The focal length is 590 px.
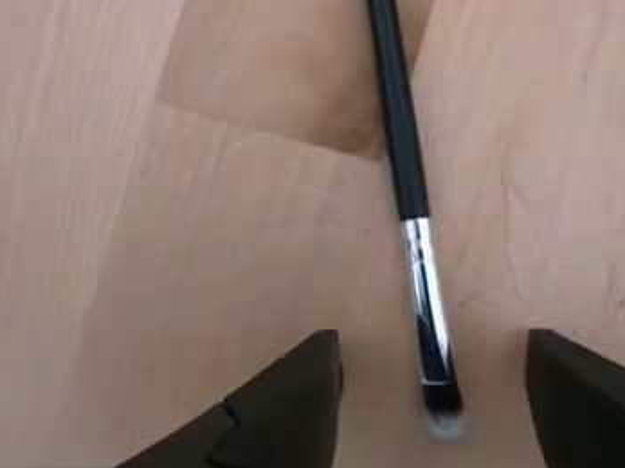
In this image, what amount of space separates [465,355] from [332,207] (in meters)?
0.04

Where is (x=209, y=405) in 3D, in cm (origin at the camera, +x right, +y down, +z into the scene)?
(-1.7, 3.0, 10.2)

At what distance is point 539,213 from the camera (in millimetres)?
100

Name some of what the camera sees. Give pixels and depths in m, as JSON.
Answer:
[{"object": "brush", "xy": [406, 197], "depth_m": 0.100}]

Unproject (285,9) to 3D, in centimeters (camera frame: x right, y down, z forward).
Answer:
(-0.4, -4.0, 10.7)

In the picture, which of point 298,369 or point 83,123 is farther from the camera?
point 83,123

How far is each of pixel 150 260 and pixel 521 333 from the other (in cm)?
6.6

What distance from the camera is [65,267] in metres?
0.11

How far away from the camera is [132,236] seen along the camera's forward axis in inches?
4.16

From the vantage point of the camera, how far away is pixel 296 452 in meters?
0.07

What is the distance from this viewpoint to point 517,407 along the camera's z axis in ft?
0.32

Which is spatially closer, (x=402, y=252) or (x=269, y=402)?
(x=269, y=402)

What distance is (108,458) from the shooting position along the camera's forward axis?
10.3 centimetres

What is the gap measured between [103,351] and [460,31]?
8.4 cm

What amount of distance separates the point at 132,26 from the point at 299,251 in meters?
0.05

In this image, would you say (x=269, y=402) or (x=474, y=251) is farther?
(x=474, y=251)

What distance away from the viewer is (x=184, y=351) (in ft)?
0.34

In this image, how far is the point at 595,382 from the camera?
7.7 cm
